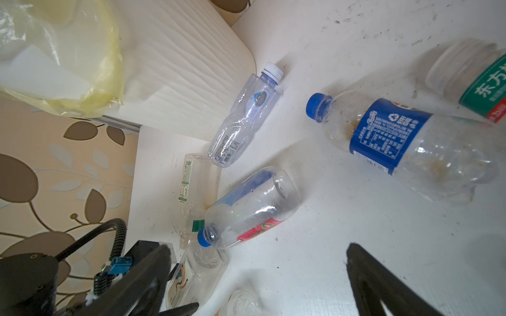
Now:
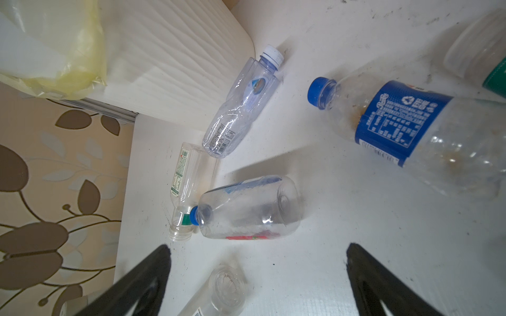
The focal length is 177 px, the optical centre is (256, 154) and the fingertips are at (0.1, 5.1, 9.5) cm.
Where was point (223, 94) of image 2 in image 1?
[227, 107]
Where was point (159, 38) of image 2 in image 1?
[170, 60]
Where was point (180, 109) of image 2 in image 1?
[187, 123]
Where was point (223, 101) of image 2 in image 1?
[228, 114]
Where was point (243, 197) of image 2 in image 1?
[247, 201]
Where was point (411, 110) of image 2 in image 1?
[396, 126]
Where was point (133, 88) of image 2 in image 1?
[145, 106]
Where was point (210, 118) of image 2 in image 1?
[215, 129]
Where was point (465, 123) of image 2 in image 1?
[443, 137]
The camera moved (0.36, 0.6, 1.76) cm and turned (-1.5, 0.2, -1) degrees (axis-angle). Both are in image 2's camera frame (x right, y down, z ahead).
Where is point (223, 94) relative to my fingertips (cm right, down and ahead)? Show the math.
In image 1: (227, 107)
Lens distortion: small
Corrected for the turn = (227, 107) rotated by (1.5, -0.2, 1) degrees = (227, 101)
Shift in y = 101 − 94 = 7 px, too small to triangulate
Depth ≈ 29.5 cm
Right of the camera ≈ -5.5 cm
Down from the camera ≈ -9.4 cm
Offset = (right, down, depth) − fingertips = (-5.5, -9.4, 29.5) − (0.1, 5.1, 9.5) = (-5.6, -14.5, 20.0) cm
Is that point where the fingertips would close? no
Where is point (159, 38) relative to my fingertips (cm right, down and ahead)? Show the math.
In image 1: (170, 60)
Lens distortion: small
Corrected for the turn = (170, 60) rotated by (1.5, -0.2, 1) degrees = (170, 52)
Shift in y = 52 − 38 = 14 px
Pixels from centre = 52 − 154 = -102 px
Depth = (focal length × move down − pixels from centre × move ahead) / shift = (177 × 0.6 − (-102) × 1.76) / 14 = (106.2 − (-179.52)) / 14 = 285.72 / 14 = 20.4 cm
Right of the camera ≈ -11.2 cm
Down from the camera ≈ -12.5 cm
Offset = (right, down, depth) − fingertips = (-11.2, -12.5, 20.4) − (0.1, 5.1, 9.5) = (-11.3, -17.6, 10.9) cm
Is that point where the fingertips would close? no
